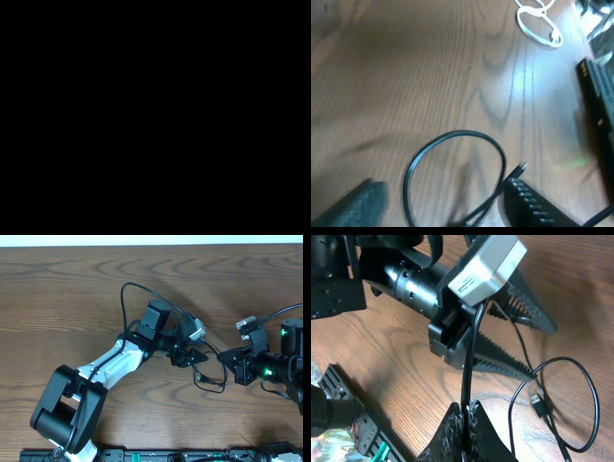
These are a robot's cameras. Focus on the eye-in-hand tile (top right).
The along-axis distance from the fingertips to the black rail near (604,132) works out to 9 inches.
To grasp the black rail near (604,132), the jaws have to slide right.
